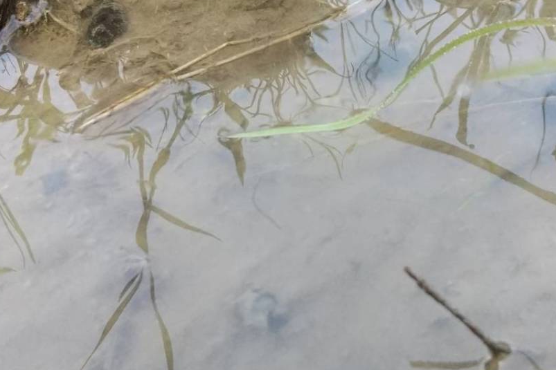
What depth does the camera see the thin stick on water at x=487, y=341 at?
~350 millimeters

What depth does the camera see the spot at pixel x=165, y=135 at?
~444 millimeters

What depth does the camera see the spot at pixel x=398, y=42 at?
~480 millimeters

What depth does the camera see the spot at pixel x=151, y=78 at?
~478 millimeters

